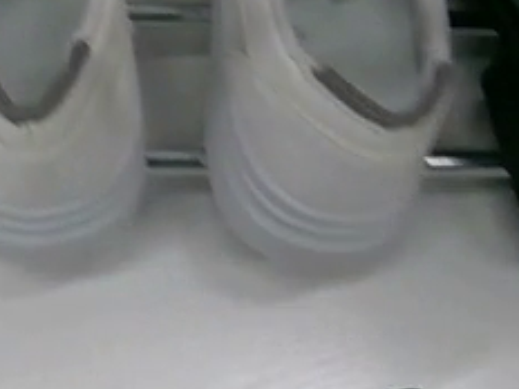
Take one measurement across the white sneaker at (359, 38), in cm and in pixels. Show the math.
True size ≈ 6.8 cm
Opposite edges: (216, 59), (448, 26)
Size in pixels = √((448 - 216)² + (59 - 26)²) = 234 px
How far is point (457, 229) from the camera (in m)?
0.343
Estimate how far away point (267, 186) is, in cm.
26.6
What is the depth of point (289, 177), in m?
0.257
